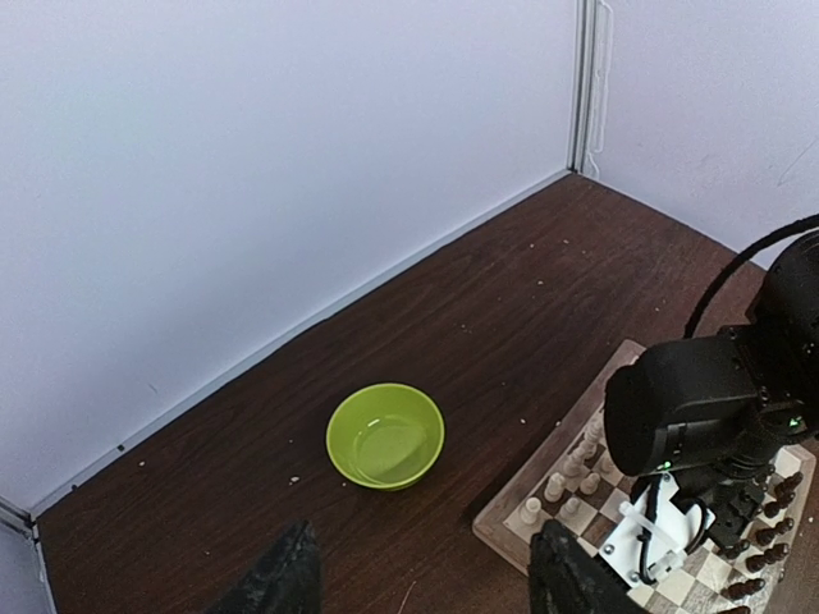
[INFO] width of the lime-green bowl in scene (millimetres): 113
